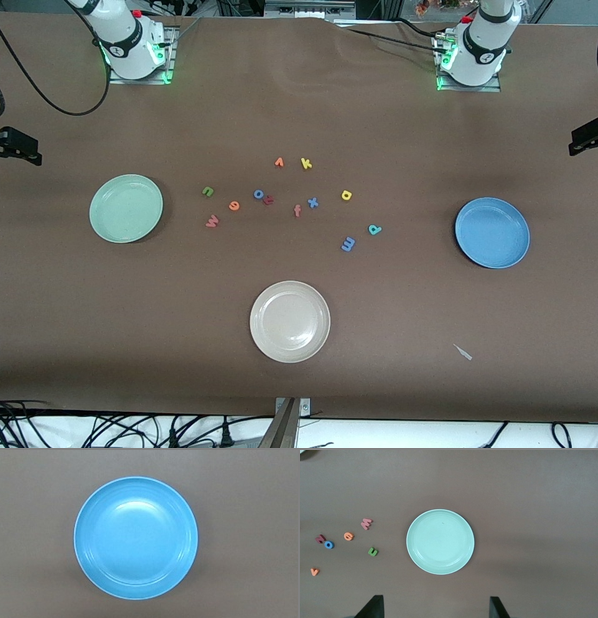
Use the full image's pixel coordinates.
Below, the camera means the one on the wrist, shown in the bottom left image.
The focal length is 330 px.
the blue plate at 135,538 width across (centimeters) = 19.9
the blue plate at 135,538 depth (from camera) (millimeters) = 550
